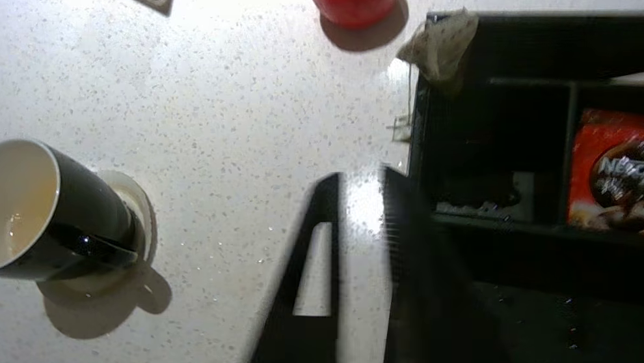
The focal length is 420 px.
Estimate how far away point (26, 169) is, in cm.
27.7
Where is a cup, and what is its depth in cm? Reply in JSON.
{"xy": [32, 218], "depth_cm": 29.5}
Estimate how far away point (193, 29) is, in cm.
39.7
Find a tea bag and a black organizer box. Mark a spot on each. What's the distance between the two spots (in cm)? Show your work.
Tea bag: pixel (440, 40), depth ≈ 20.7 cm
Black organizer box: pixel (544, 60), depth ≈ 23.8 cm
Gap across the image ≈ 6.9 cm
Depth gap = 23.8 − 20.7 = 3.1 cm
Distance = √(gap across the image² + depth gap²) = √(6.9² + 3.1²) = 7.6 cm
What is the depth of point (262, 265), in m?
0.31
